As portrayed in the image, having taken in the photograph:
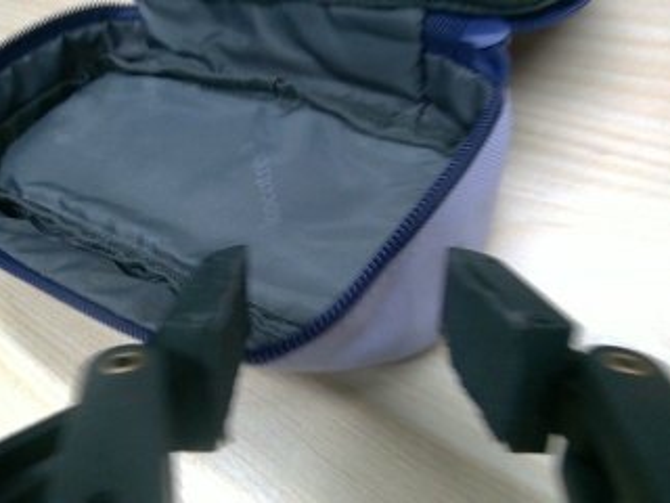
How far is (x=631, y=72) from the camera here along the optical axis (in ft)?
0.570

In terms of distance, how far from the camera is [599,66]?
17.8 cm

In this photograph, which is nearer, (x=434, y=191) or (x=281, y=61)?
(x=434, y=191)

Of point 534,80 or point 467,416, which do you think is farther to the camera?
point 534,80

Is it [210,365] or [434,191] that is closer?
[210,365]

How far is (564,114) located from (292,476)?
155 mm

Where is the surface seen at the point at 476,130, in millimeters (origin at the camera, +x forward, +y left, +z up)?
(119, -36, 31)

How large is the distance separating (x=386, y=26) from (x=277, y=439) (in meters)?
0.142

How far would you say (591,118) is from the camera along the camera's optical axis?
0.549 ft

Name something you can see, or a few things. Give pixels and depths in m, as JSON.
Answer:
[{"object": "open pouch", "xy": [231, 189], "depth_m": 0.174}]

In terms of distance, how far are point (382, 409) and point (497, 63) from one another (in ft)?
0.357

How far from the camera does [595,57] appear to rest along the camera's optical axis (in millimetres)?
180

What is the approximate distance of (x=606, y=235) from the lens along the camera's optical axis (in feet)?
0.478

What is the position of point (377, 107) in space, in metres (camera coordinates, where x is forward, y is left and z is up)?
(0.179, -0.016, 0.056)

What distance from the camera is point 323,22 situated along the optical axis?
175 millimetres

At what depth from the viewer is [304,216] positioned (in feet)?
0.524

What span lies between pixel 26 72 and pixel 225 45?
9.5 cm

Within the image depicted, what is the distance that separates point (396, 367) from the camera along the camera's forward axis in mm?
139
